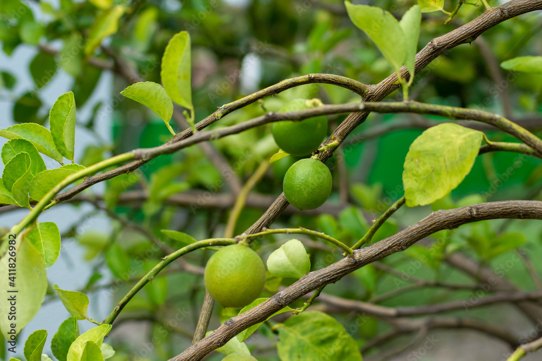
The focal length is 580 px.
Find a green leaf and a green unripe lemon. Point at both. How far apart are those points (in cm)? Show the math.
Green leaf: at (438, 162), depth ≈ 38.5 cm
Green unripe lemon: at (234, 276), depth ≈ 40.3 cm
Gap in the image plane ≈ 15.8 cm
Depth gap = 40.3 − 38.5 = 1.8 cm
Total distance = √(gap in the image plane² + depth gap²) = √(15.8² + 1.8²) = 15.9 cm
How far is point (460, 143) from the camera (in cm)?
38.5
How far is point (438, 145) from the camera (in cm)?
38.7
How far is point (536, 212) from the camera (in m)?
0.411
